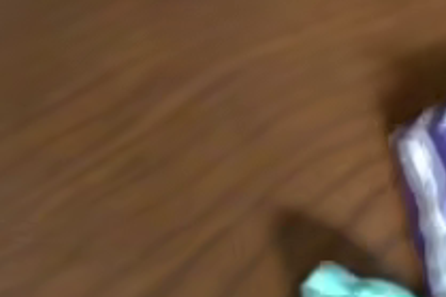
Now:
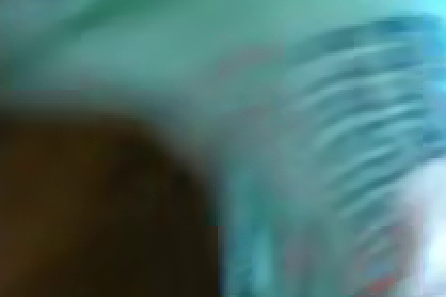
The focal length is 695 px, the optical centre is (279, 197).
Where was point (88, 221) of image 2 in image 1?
out of view
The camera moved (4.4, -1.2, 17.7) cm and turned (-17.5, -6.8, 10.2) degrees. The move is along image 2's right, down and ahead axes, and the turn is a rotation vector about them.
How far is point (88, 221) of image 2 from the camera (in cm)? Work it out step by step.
Same point in image 1: out of view, so can't triangulate
Depth ≈ 11.2 cm
